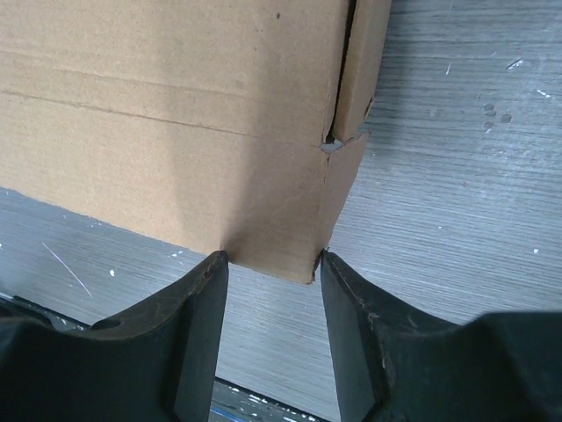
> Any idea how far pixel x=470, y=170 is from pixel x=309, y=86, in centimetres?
Approximately 10.9 centimetres
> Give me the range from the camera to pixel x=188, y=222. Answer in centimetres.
Approximately 15.0 centimetres
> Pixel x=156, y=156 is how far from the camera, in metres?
Approximately 0.141 metres
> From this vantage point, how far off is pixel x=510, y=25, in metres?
Approximately 0.138 metres
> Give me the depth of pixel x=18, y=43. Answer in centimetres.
Approximately 14.7 centimetres
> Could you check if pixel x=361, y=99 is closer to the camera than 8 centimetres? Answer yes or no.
No
